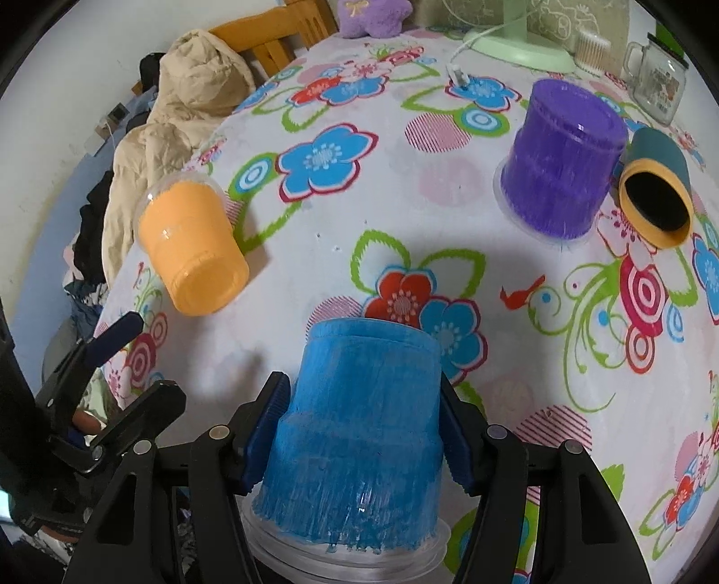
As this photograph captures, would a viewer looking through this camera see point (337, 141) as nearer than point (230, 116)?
Yes

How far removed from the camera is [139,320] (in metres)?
0.157

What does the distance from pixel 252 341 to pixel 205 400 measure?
55 mm

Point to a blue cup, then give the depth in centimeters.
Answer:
(360, 431), 7.1 centimeters

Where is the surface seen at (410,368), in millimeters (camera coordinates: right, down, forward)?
(16, 19, 84)

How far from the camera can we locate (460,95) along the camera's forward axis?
19.3cm

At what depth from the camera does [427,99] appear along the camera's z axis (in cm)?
19.9

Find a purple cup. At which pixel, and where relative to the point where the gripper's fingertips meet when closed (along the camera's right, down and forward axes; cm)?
(562, 162), offset (9.3, -10.3, -4.2)

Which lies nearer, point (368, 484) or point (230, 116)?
point (368, 484)

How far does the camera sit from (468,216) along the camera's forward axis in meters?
0.152

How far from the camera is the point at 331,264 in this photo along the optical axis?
16.5 cm

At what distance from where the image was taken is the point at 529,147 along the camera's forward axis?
10.1cm

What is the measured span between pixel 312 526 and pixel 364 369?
4.9cm

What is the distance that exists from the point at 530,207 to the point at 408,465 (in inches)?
5.52

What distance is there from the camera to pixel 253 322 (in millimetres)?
167

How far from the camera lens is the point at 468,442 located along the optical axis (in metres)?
0.070

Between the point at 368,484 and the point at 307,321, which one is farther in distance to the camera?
the point at 307,321

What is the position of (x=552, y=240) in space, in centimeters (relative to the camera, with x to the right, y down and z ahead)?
(11.7, -4.0, 13.4)

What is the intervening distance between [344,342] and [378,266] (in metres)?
0.080
